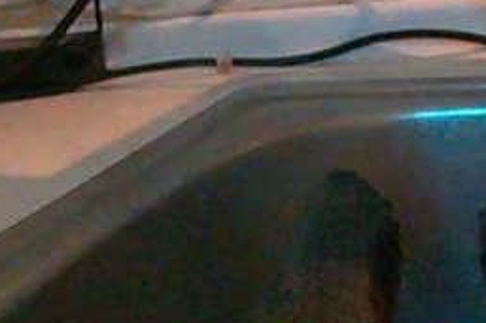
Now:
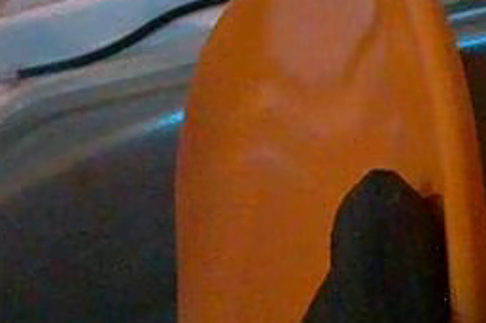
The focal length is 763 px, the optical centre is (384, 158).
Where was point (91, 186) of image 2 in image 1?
[304, 160]
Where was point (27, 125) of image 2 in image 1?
[248, 102]
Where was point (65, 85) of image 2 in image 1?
[276, 78]
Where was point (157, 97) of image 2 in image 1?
[368, 100]
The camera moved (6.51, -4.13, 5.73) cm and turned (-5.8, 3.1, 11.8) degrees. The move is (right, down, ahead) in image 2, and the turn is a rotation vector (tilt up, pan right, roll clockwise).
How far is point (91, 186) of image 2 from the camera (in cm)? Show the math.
In image 1: (304, 160)
Lens distortion: small
Without the rotation = (304, 160) rotated by (5.8, -3.1, -11.8) degrees = (256, 104)
Shift in x = 256 − 91 = 165 px
Pixels from centre = 256 − 384 = -128 px
Depth = (focal length × move right − pixels from centre × move ahead) / shift = (763 × 6.51 − (-128) × 5.73) / 165 = (4967.13 − (-733.44)) / 165 = 5700.57 / 165 = 34.5 cm
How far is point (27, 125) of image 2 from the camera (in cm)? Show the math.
In image 1: (248, 102)
Lens distortion: small
Without the rotation = (248, 102) rotated by (5.8, -3.1, -11.8) degrees = (187, 57)
Shift in x = 187 − 27 = 160 px
Pixels from centre = 187 − 384 = -197 px
Depth = (focal length × move right − pixels from centre × move ahead) / shift = (763 × 6.51 − (-197) × 5.73) / 160 = (4967.13 − (-1128.81)) / 160 = 6095.94 / 160 = 38.1 cm
